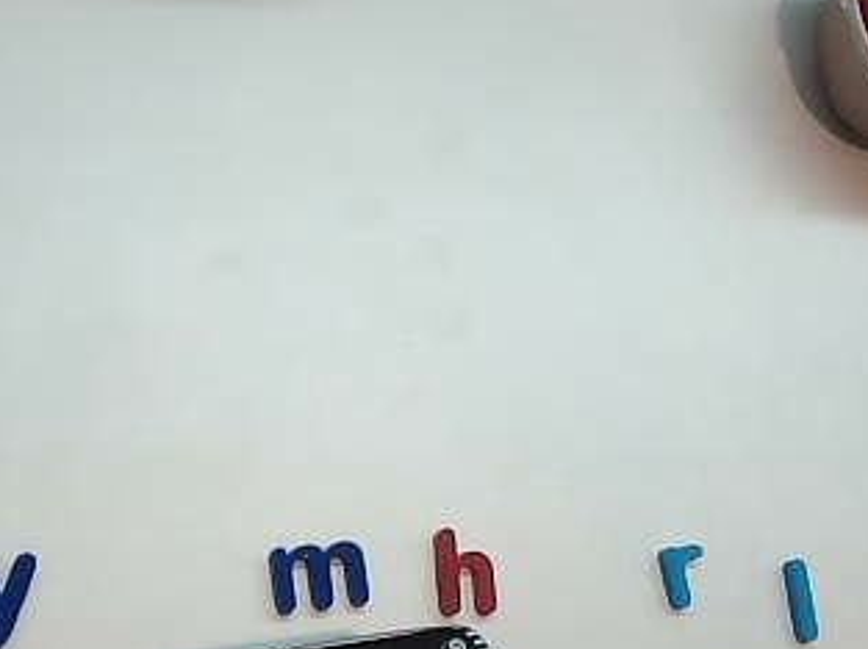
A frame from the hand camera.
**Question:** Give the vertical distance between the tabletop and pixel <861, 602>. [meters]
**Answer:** 0.000 meters

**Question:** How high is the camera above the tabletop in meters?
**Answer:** 0.429 meters

